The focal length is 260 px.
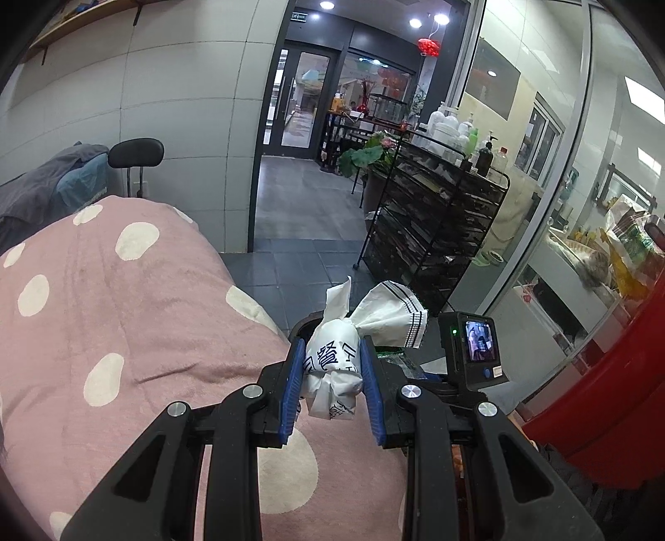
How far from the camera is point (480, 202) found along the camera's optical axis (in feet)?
3.02

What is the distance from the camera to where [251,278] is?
1.31 m

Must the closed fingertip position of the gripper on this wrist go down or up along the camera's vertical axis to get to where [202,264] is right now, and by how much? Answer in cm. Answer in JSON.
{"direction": "up", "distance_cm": 5.2}

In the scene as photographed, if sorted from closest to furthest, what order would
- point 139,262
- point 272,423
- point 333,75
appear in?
point 272,423 → point 139,262 → point 333,75

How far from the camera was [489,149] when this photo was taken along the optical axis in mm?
866

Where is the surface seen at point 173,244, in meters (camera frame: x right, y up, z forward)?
(-0.202, 0.044, 0.275)

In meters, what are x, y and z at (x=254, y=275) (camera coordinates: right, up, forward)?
(-0.430, 0.020, 1.334)

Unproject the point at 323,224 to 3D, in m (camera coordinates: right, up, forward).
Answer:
(-0.094, 0.487, 2.252)

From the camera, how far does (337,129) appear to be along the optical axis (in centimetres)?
371.0

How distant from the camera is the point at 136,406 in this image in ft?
0.44

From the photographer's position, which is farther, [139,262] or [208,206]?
[208,206]

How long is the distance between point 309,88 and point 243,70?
3.32 metres

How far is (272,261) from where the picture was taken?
1.47 m

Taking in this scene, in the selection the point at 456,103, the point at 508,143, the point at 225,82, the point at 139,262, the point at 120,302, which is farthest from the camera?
the point at 508,143

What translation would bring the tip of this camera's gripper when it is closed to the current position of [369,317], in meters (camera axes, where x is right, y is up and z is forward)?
(0.020, 0.013, 0.013)

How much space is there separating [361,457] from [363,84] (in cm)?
480.6

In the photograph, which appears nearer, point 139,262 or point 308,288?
point 139,262

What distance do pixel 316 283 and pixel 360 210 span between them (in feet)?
5.15

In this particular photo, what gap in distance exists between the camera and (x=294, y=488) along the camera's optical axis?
0.12 meters

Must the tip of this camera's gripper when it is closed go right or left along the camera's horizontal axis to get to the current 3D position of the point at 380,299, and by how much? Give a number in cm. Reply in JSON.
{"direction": "right", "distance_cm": 2.8}

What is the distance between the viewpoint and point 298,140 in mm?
3896

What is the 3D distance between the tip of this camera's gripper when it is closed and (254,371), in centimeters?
8.4

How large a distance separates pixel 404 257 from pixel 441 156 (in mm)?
504

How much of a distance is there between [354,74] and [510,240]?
3.56m

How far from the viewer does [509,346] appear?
1.01 m

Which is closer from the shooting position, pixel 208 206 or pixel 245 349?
pixel 245 349

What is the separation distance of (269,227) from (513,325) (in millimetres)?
1846
